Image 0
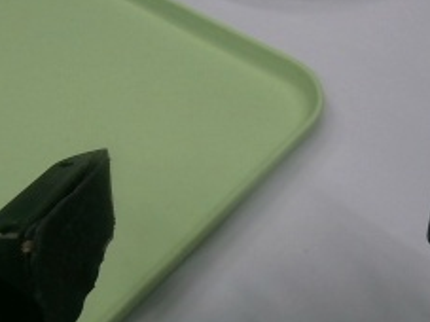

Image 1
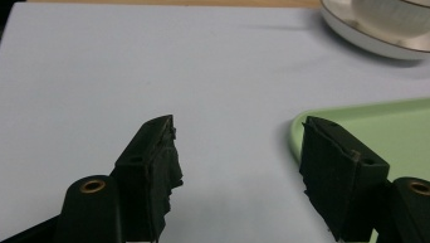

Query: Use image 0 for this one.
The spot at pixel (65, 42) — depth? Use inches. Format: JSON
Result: {"answer_in": 9.7}
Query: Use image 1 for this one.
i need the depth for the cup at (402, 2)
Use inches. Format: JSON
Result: {"answer_in": 12.1}
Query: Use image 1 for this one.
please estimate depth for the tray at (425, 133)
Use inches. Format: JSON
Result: {"answer_in": 10.3}
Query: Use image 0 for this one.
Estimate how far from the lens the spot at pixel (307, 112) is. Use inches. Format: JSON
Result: {"answer_in": 8.1}
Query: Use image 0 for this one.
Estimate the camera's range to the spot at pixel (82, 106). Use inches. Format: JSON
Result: {"answer_in": 8.3}
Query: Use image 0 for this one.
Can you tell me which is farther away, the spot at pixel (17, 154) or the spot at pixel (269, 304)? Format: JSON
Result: {"answer": "spot at pixel (17, 154)"}
